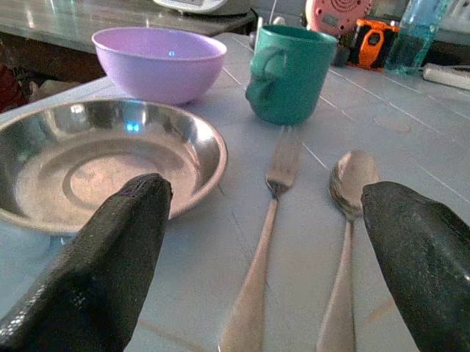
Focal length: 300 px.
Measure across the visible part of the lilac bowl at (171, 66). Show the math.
True span ~ 12.1 cm
Edge pixels: (98, 55), (219, 74)
Span in the image = sqrt((219 - 98)**2 + (74 - 55)**2) = 122 px
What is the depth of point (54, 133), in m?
0.23
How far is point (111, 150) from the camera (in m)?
0.25
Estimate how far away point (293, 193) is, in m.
0.24
